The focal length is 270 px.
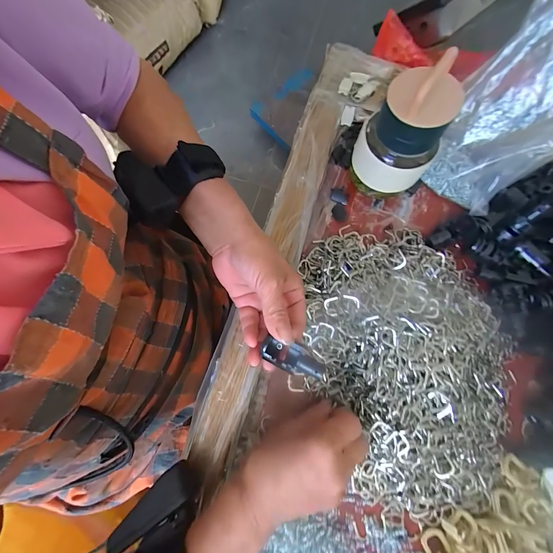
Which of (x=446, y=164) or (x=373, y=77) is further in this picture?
(x=373, y=77)

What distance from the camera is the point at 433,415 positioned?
9.13 inches

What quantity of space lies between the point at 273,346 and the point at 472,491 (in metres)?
0.228

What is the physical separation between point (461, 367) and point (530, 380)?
0.112 meters

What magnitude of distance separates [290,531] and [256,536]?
7.0 cm

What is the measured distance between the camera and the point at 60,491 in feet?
0.937

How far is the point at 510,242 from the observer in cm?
28.9

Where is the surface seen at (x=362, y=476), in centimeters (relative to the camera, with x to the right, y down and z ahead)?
(8.0, 18.5, 24.6)

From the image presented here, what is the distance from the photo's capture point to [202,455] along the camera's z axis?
24.6 cm

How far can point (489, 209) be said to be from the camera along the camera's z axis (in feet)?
0.986

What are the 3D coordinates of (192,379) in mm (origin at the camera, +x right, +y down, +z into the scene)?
(-104, 127, 327)

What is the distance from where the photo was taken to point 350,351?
10.28 inches

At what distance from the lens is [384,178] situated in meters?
0.271

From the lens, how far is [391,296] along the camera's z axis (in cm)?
24.5

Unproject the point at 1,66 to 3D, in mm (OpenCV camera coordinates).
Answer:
(-133, -101, 128)

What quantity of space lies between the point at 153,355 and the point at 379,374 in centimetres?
22.4

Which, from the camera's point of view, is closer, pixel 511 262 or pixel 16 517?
pixel 511 262

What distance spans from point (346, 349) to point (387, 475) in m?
0.117

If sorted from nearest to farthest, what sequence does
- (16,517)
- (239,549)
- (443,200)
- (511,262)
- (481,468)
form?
(239,549) < (481,468) < (511,262) < (443,200) < (16,517)

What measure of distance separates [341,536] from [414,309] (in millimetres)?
215

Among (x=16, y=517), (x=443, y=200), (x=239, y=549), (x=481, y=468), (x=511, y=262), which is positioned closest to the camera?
(x=239, y=549)

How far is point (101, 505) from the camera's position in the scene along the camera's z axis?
327mm

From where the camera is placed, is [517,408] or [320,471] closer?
[320,471]
